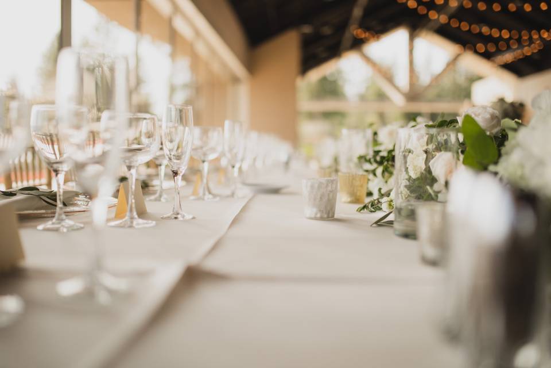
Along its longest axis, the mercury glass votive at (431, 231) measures 7.0 centimeters.
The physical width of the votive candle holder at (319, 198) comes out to 6.5 centimeters.
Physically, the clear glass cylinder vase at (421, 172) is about 15.0 centimeters in length.
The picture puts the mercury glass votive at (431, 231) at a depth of 81.6 centimeters.
